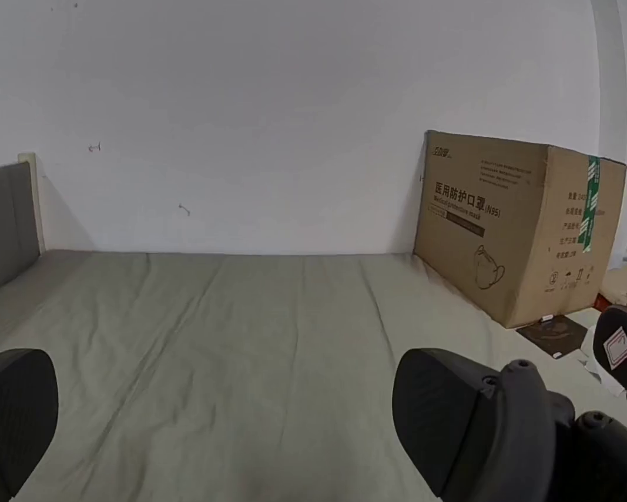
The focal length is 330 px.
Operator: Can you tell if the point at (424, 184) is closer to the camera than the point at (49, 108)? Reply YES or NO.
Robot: NO.
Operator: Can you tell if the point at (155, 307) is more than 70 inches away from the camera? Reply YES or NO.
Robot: NO.
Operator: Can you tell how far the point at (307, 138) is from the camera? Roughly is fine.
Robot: 45 inches.
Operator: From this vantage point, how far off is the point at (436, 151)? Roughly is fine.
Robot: 48 inches.
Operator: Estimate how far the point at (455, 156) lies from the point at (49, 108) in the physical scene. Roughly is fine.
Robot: 58 inches.
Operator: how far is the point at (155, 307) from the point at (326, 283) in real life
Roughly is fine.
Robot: 20 inches.
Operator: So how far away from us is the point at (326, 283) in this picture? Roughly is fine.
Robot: 42 inches.
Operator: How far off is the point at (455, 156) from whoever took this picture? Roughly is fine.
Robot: 43 inches.
